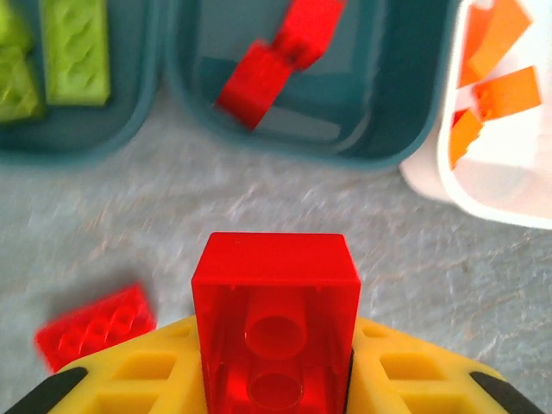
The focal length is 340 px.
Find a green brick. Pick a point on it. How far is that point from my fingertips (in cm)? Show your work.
Where the fingertips would meet: pixel (276, 333), depth ≈ 9.4 cm
Green brick: pixel (20, 98), depth ≈ 18.7 cm
Forward = object depth - fingertip depth = 18.7 - 9.4 = 9.3 cm
Right of the fingertips ≈ -14.1 cm
Down from the fingertips ≈ -9.6 cm
Straight-line distance = sqrt(forward^2 + right^2 + down^2) = sqrt(9.3^2 + (-14.1)^2 + (-9.6)^2) = 19.4 cm
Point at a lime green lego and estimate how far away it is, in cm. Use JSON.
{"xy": [73, 23], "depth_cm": 19.9}
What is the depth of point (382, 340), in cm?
7.5
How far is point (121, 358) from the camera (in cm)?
6.6
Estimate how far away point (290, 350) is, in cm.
6.5
